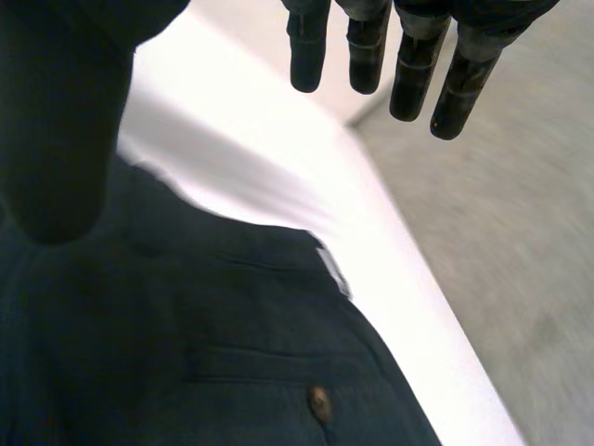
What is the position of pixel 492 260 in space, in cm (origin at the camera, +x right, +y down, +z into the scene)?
(33.2, 6.8, 60.8)

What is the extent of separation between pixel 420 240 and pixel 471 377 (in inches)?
10.52

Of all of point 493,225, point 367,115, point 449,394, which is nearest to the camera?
point 449,394

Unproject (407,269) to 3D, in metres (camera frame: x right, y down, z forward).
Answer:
(0.192, 0.084, 0.616)

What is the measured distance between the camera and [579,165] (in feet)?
1.827

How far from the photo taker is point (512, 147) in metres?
0.636

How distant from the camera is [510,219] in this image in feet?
1.984

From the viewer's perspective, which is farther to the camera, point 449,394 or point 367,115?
point 367,115

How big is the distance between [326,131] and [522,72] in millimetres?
379

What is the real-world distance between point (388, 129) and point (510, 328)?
1.604 ft

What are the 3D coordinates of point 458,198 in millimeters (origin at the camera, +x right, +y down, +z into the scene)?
(308, -40, 679)

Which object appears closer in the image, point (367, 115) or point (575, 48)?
point (575, 48)

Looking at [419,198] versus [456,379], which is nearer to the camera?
[456,379]

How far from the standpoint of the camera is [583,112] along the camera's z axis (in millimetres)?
574

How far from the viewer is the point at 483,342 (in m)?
0.581

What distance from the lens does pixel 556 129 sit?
59.5 cm

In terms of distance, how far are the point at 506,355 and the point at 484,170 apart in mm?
316

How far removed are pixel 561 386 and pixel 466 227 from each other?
0.896 feet

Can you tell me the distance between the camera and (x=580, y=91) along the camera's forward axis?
586 mm

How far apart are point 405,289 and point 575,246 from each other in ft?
0.834

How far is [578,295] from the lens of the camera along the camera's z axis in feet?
1.685

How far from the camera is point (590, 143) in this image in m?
0.555

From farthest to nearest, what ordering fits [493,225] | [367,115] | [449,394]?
[367,115], [493,225], [449,394]
